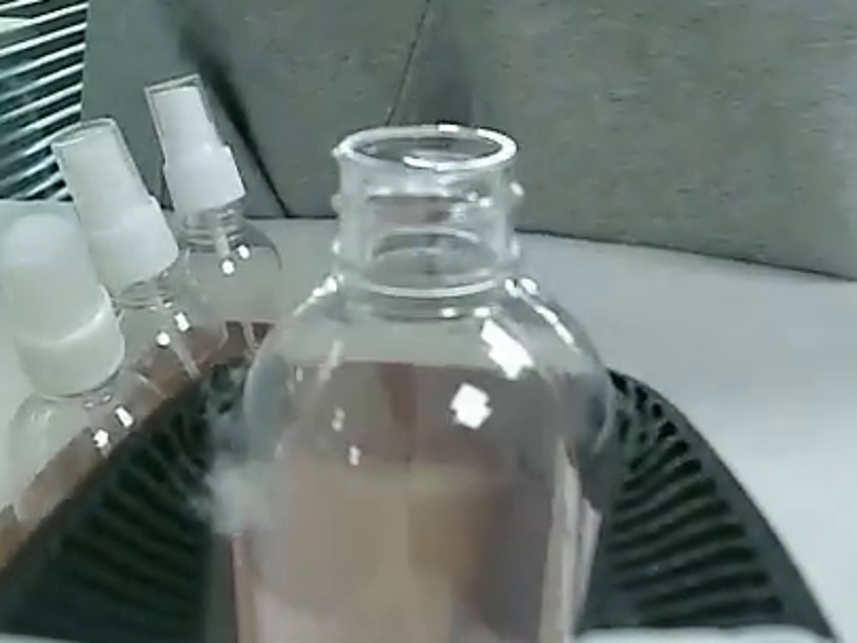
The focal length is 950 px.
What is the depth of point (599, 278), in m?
0.513
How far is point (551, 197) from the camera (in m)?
0.529
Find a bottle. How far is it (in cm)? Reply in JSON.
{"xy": [428, 407], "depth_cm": 9.6}
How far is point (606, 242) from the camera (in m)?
0.543
